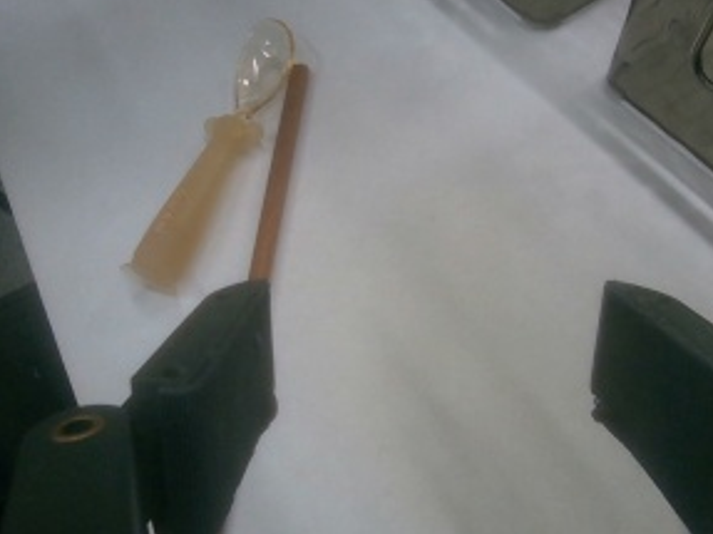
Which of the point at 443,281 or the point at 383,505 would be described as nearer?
the point at 383,505

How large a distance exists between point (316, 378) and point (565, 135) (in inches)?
5.38

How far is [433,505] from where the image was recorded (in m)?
0.161

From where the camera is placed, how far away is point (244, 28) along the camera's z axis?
26.6cm

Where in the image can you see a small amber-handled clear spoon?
[212, 167]

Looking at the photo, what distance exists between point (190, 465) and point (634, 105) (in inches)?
8.50

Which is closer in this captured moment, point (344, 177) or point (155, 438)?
point (155, 438)

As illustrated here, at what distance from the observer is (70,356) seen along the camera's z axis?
20.1 centimetres

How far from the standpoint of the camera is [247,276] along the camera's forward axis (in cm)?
20.6

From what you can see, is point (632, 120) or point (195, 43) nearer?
point (632, 120)

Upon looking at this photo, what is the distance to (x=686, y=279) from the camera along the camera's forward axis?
0.594 ft

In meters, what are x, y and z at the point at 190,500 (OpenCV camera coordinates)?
(-0.021, 0.030, 0.070)

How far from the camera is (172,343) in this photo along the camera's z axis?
78 millimetres

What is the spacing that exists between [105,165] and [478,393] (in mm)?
183

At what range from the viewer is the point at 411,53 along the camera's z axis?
0.245 m

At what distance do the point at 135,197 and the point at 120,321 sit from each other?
2.18 inches

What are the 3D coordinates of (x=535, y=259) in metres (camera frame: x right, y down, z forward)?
(0.065, -0.003, 0.192)

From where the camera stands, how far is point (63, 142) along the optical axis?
0.248 meters
